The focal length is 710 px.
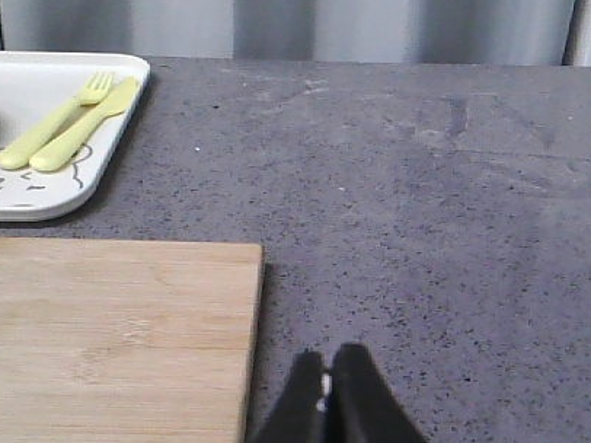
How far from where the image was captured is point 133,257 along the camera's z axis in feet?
1.270

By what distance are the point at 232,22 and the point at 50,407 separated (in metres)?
0.491

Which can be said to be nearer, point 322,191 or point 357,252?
point 357,252

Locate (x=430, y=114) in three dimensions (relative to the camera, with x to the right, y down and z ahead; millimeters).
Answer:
(113, -90, 596)

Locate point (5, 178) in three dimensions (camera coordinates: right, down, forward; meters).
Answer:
(-0.192, -0.029, 0.487)

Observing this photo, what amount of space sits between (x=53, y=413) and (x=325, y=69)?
463mm

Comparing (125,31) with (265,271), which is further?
(125,31)

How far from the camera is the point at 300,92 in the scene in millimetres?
633

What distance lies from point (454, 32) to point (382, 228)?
1.096ft

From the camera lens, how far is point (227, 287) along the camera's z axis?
0.365 metres

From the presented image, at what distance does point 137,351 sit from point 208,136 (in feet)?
0.856

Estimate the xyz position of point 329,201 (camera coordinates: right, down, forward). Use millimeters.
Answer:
(23, -13, 473)

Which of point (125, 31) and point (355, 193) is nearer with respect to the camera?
point (355, 193)

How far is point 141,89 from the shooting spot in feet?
1.978

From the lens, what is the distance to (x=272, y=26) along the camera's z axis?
2.322 feet

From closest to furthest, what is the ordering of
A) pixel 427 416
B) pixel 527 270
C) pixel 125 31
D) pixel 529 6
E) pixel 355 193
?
pixel 427 416 < pixel 527 270 < pixel 355 193 < pixel 529 6 < pixel 125 31

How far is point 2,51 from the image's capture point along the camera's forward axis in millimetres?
718

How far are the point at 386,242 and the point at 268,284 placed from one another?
0.270 ft

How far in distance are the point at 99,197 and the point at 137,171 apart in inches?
1.55

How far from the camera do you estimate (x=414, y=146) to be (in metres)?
0.543

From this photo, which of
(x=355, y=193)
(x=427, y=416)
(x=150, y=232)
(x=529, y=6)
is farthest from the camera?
(x=529, y=6)

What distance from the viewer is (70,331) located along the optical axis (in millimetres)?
338

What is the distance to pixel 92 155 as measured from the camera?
51.4cm
